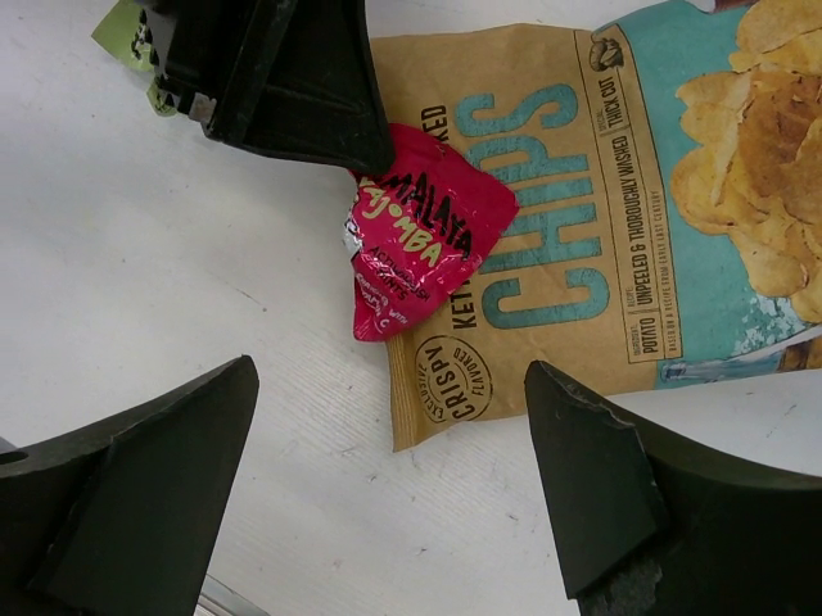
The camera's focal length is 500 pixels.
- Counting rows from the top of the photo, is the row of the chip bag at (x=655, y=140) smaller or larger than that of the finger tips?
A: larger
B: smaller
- B
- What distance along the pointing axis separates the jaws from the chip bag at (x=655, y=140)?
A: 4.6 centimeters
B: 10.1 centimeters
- B
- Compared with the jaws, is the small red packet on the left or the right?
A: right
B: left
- A
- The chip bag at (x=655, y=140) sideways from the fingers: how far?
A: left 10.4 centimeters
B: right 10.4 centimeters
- B
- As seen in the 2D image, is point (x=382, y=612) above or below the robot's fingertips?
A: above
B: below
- B
